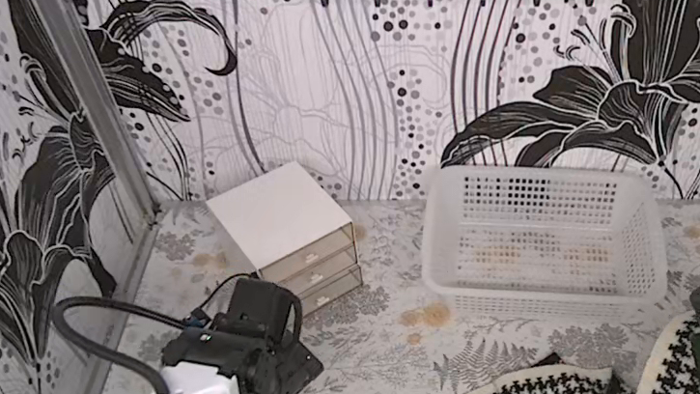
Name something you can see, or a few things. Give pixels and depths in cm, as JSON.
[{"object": "white plastic perforated basket", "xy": [503, 242], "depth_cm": 117.2}]
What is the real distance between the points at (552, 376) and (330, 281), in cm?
35.9
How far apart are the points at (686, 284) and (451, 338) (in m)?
0.386
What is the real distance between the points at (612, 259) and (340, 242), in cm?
44.3
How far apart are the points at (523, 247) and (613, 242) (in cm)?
15.0
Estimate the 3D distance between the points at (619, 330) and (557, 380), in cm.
14.8
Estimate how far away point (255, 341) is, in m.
0.620
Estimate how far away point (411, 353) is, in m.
1.046
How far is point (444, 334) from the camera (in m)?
1.068
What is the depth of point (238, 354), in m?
0.600
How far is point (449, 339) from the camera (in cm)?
106.3
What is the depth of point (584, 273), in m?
1.130
